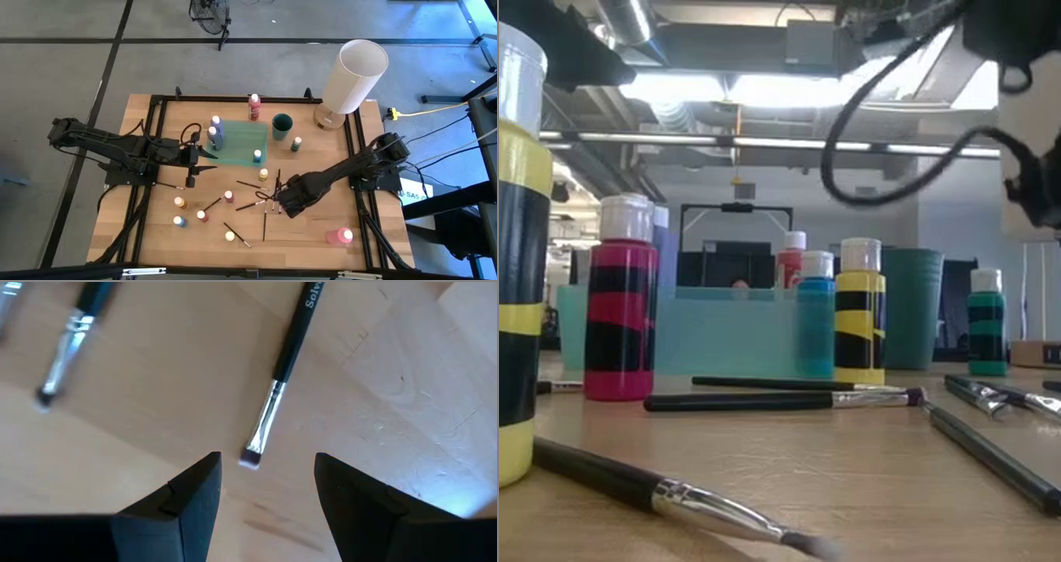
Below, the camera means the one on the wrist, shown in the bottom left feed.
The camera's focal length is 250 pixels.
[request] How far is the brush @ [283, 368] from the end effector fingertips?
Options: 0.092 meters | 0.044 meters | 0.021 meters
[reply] 0.044 meters
